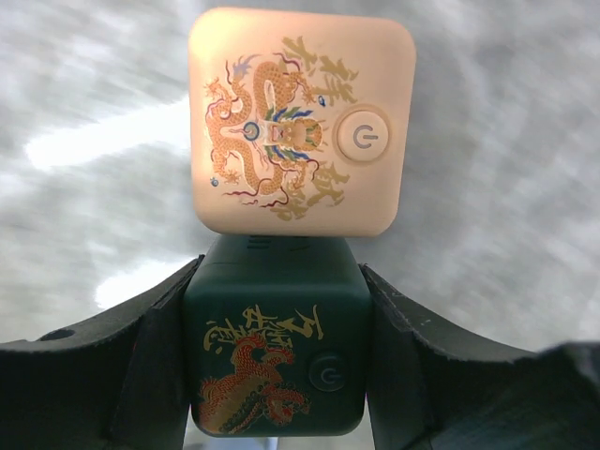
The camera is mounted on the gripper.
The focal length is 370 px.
The surface at [96, 352] — depth? Give it in centimeters. Just the number. -> 6.4
Less than 3.8 centimeters from the camera: is that where the surface at [195, 27] is? Return a boolean. -> False
Now find how far the surface at [195, 27] is from the surface at [295, 75]. Give it in centimeters. Just the number. -> 2.6
What's the straight distance from the surface at [142, 390] over to the surface at [96, 352]? Give it in centimeters. Just the number. -> 2.5
camera to the surface at [476, 298] distance pls
Give it in centimeters. Just the number. -> 21.6
